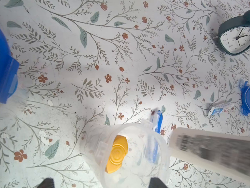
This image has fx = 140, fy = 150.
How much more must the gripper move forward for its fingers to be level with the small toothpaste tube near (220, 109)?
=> 262 mm or so.
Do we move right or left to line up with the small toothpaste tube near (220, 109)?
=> I'd say right.
